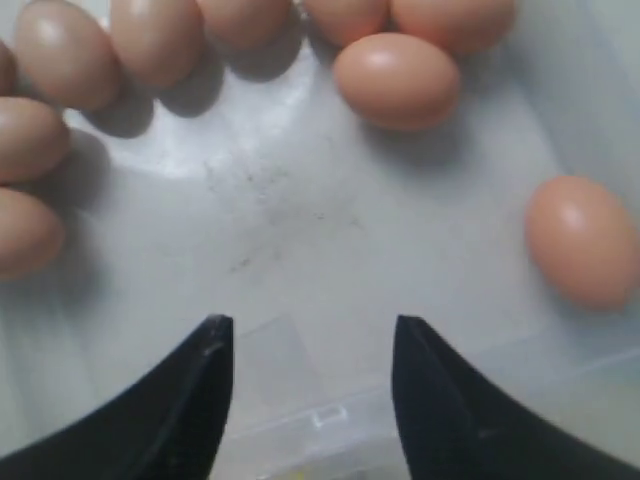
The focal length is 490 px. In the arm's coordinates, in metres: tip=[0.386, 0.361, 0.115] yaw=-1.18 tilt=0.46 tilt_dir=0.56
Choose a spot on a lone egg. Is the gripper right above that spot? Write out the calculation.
Lone egg: pixel (584, 241)
Where the gripper would land: (333, 310)
Gap right in the picture ~ 0.098 m
Gap up in the picture ~ 0.032 m
Picture right, in the arm's axes = (cos(yaw), sin(yaw)) = (cos(-1.18), sin(-1.18)) = (0.381, -0.925)
Picture up, in the arm's axes = (-sin(yaw), cos(yaw)) = (0.925, 0.381)
Move = gap right * picture right + gap up * picture up = 0.098 * (0.381, -0.925) + 0.032 * (0.925, 0.381) = (0.067, -0.078) m
Goal = tip + move = (0.386, 0.361) + (0.067, -0.078) = (0.453, 0.283) m
Length of the move = sqrt(0.067**2 + (-0.078)**2) = 0.103 m
Lined up (within 0.02 m)? 0.103 >= 0.02, so no
